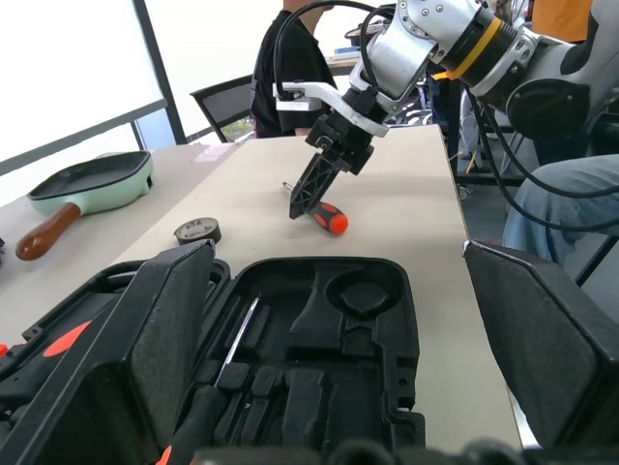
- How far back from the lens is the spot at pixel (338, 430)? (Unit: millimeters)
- 203mm
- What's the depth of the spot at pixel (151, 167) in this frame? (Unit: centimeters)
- 66.2cm
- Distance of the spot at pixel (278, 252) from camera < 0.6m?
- Yes
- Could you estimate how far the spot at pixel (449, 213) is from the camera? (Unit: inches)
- 15.7in
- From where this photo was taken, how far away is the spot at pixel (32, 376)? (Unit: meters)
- 0.254m
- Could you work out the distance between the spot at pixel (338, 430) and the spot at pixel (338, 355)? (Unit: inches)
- 1.9in
